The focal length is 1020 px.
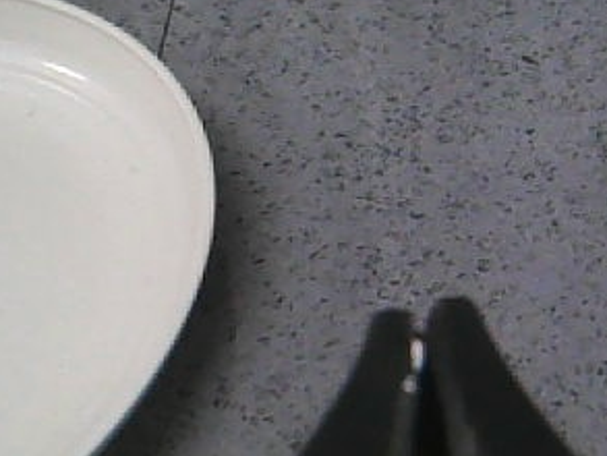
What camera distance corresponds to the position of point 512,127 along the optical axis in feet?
1.036

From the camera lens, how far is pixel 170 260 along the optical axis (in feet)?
0.894

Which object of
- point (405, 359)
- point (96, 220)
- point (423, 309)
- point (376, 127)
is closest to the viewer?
point (405, 359)

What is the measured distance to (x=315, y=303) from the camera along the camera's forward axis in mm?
279

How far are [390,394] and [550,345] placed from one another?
0.183m

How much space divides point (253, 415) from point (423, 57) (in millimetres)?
139

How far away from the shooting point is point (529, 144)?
31.1 centimetres

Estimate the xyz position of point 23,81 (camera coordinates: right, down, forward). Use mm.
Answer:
(-86, -46, 326)

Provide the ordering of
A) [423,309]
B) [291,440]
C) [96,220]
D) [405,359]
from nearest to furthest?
[405,359], [291,440], [423,309], [96,220]

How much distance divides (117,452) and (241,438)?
29 mm

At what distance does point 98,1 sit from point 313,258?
137 mm

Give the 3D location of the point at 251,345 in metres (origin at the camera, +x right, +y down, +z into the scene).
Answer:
(-0.013, 0.030, 0.272)

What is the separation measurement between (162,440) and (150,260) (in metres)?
0.049

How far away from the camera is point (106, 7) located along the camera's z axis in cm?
36.0

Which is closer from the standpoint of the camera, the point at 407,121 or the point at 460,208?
the point at 460,208

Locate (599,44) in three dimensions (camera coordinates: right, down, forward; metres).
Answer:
(0.102, -0.062, 0.339)

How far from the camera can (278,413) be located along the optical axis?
0.851 feet

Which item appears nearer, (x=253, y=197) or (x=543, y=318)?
(x=543, y=318)

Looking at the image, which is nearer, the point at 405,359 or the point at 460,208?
the point at 405,359

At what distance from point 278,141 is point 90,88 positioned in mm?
59

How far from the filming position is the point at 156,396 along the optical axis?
0.265 meters

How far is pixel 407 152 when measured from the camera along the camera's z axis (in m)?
0.311

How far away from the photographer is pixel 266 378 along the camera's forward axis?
266 millimetres
